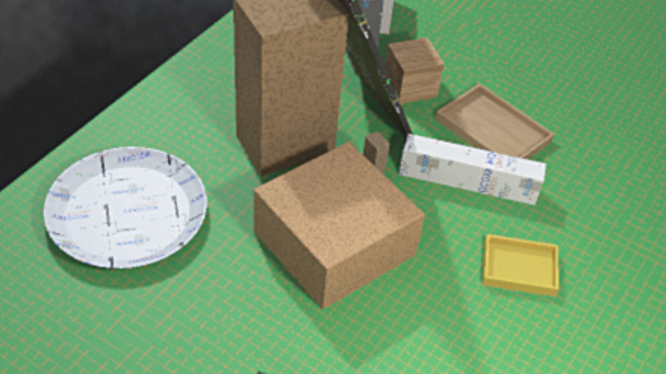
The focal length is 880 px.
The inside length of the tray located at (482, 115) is 3.8 in.
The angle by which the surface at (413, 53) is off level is 0°.
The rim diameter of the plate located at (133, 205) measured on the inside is 5.7 in.
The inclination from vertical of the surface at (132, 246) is 90°.
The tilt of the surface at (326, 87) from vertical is 0°.
